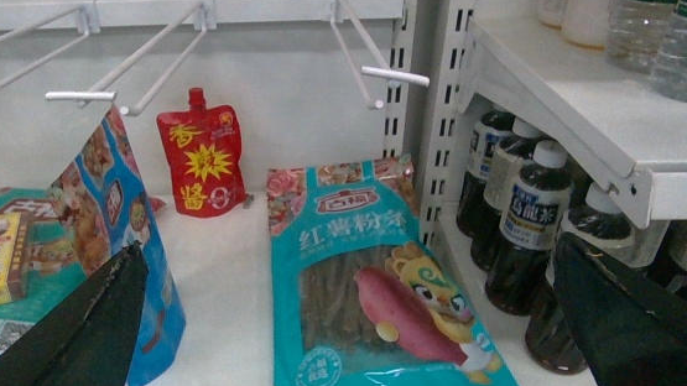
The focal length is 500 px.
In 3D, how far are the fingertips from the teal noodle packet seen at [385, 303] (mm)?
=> 384 mm
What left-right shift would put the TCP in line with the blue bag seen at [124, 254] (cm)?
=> 4.1 cm to the left
